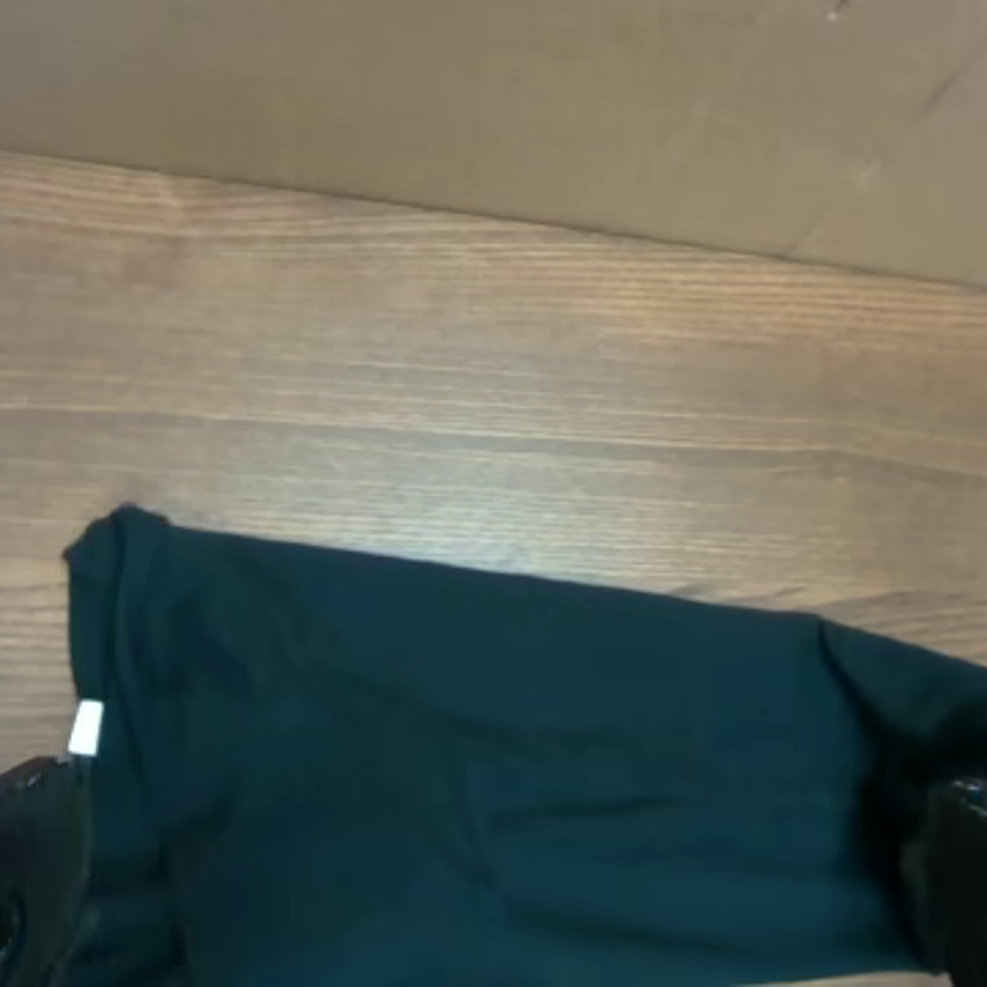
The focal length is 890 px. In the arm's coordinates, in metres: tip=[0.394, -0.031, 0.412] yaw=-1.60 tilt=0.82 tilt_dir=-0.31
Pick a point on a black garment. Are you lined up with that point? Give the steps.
Black garment: pixel (464, 777)
Where the gripper would land if lowered straight down: (280, 795)
Error right in the image ≈ 0.098 m
Error up in the image ≈ 0.012 m
Image right, in the arm's axes = (cos(yaw), sin(yaw)) = (cos(-1.60), sin(-1.60)) = (-0.029, -1.000)
Image up, in the arm's axes = (-sin(yaw), cos(yaw)) = (1.000, -0.029)
Move = error right · image right + error up · image up = 0.098 · (-0.029, -1.000) + 0.012 · (1.000, -0.029) = (0.009, -0.098) m
Target = tip + move = (0.394, -0.031) + (0.009, -0.098) = (0.403, -0.129) m
Distance to move = √(0.009² + (-0.098)²) = 0.098 m
Lined up (within 0.02 m)? 0.098 ≥ 0.02, so no
